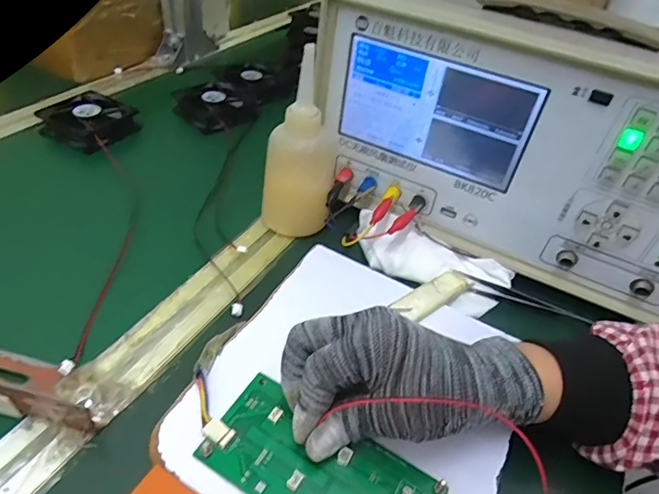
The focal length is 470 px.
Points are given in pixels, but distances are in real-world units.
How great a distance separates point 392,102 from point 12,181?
1.384ft

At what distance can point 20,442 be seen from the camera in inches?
11.07

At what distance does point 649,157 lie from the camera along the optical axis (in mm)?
325

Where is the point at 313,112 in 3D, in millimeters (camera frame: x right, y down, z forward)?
(-13, -110, 383)

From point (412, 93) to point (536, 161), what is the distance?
0.441 feet

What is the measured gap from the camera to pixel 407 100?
1.280ft

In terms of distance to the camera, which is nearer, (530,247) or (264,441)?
(264,441)

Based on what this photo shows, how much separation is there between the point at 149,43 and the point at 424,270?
0.537m

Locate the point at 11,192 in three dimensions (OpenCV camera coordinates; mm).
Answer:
(-349, -59, 517)

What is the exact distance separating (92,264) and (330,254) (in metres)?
0.321

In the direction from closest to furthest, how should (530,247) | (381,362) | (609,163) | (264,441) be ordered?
1. (381,362)
2. (264,441)
3. (609,163)
4. (530,247)

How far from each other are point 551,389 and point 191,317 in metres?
0.254

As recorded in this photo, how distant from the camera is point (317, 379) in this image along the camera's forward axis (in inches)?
10.18

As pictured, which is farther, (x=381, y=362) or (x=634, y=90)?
(x=634, y=90)

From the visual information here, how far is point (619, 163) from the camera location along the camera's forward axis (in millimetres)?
334

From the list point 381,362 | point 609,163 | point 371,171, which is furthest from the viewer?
point 371,171

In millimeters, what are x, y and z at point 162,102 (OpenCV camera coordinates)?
(-223, -192, 628)

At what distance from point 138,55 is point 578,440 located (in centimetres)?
69.3

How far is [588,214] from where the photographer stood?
36.9 centimetres

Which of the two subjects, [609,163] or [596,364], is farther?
[609,163]

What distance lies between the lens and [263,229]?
0.448 m

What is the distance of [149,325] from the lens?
1.156ft

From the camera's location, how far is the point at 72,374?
1.015 feet
